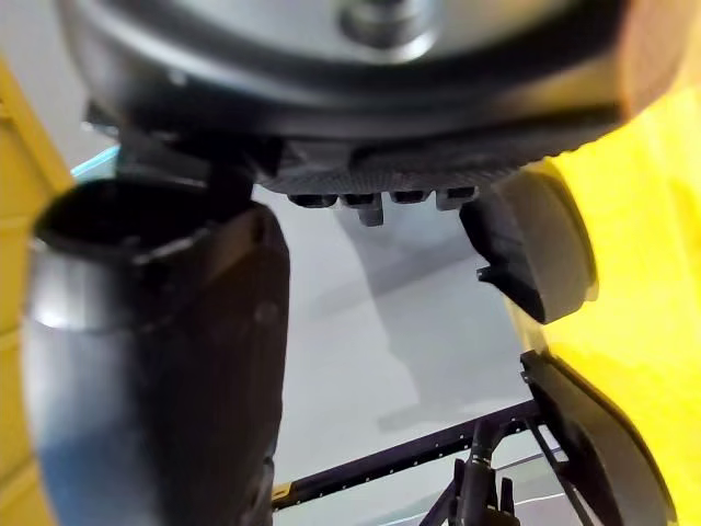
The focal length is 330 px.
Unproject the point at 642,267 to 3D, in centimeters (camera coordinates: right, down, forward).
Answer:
(17.1, -0.1, 19.9)

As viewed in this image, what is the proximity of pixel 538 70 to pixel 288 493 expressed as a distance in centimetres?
91.3

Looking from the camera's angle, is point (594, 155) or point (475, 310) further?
point (475, 310)

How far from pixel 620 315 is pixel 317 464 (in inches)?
28.12

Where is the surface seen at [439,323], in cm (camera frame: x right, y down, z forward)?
(16.7, 11.1, 67.4)

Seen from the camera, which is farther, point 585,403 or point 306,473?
point 306,473

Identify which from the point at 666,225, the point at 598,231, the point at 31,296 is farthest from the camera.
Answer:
the point at 598,231

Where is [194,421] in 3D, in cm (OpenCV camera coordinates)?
(-2.3, 2.1, 4.6)

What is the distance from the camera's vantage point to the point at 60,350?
0.036 m

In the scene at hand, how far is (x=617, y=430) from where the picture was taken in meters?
0.288

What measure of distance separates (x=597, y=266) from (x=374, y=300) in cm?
45.2

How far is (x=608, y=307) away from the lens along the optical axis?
26.1 cm

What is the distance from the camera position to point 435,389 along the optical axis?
27.81 inches

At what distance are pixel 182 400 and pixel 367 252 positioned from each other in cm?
60.9

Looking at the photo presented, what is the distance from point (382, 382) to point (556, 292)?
1.694ft

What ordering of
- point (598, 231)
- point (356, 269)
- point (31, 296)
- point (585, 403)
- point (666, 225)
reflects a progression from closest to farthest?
1. point (31, 296)
2. point (666, 225)
3. point (598, 231)
4. point (585, 403)
5. point (356, 269)

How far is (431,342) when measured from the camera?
685mm

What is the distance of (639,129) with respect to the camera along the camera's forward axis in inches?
6.12

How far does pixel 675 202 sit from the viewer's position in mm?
154

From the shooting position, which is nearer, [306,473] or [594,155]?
[594,155]

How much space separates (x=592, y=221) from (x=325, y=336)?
0.547 m

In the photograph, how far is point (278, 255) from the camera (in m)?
0.065

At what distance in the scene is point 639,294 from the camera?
214 millimetres
